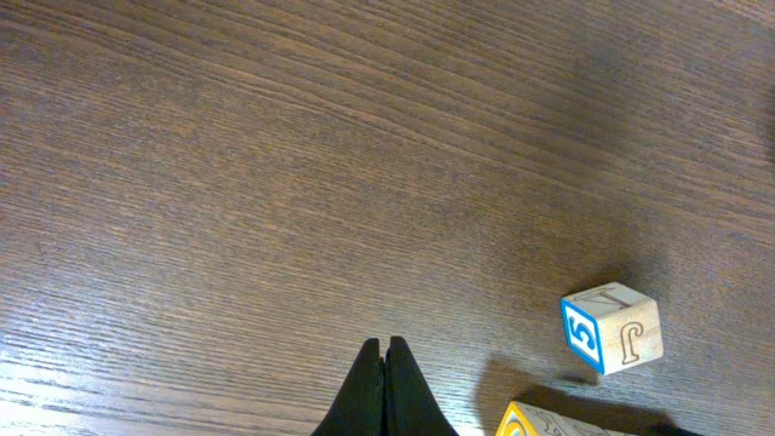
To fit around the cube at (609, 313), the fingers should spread 1.7 in.
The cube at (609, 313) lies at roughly 7.0 in from the camera.
